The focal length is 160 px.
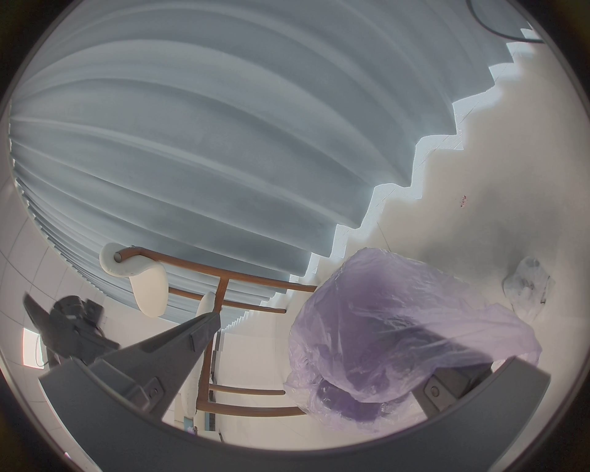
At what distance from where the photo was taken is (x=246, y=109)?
12.58 inches

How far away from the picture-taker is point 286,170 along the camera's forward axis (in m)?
0.40

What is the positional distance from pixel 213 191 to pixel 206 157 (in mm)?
149

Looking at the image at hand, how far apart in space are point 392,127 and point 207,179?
1.831 feet

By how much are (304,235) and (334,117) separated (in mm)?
398

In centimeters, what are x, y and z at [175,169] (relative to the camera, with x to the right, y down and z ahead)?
(-36.7, -20.4, 40.1)

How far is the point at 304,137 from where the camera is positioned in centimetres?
37.9

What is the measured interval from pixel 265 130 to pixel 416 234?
476mm

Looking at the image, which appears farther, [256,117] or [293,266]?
[293,266]

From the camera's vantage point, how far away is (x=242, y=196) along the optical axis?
49.2 cm

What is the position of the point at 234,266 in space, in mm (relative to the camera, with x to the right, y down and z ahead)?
(-264, 138, 677)

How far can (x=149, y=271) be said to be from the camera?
37.0cm

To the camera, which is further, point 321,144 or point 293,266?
point 293,266

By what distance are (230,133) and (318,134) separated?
21.4 cm

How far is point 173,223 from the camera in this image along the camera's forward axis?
1.750 feet

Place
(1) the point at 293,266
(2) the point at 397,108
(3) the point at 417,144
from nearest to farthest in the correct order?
(2) the point at 397,108, (3) the point at 417,144, (1) the point at 293,266

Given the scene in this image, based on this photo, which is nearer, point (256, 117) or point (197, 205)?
point (256, 117)

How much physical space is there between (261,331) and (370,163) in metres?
1.19

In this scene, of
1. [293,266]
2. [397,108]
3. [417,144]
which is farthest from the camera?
[293,266]

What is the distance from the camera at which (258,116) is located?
0.34 metres

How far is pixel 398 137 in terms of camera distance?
1.134 ft

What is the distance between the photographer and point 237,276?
50.3cm

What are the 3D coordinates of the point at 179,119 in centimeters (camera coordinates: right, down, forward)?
(-27.3, -27.6, 27.6)
